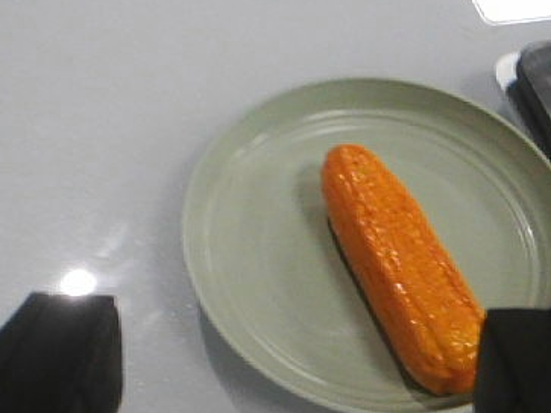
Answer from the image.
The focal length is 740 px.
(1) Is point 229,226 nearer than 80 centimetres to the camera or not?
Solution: Yes
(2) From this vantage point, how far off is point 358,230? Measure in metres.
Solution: The camera is 0.344 metres from point 358,230.
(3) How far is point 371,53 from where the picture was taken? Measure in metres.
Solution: The camera is 0.467 metres from point 371,53.
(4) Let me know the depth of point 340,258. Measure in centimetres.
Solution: That's 37.1 centimetres.
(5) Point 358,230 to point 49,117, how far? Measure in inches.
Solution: Around 7.6 inches.
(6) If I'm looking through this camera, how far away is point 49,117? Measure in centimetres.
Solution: Approximately 42.4 centimetres.
